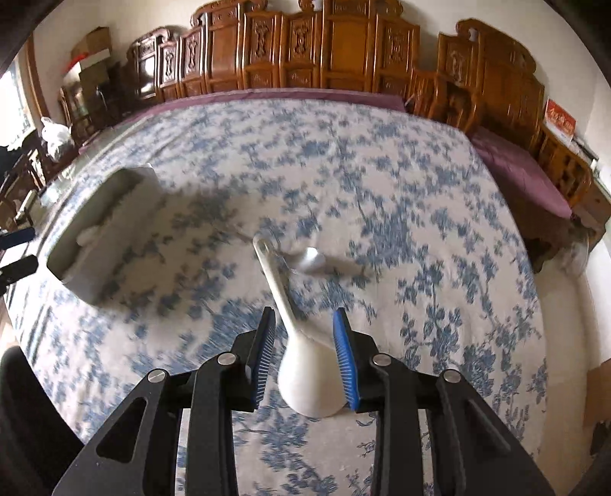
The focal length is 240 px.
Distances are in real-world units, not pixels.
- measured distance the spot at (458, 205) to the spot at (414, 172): 9 centimetres
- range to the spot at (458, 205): 28 centimetres
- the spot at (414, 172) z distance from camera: 33 centimetres
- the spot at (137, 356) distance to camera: 17 centimetres
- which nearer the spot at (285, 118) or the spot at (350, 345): the spot at (350, 345)
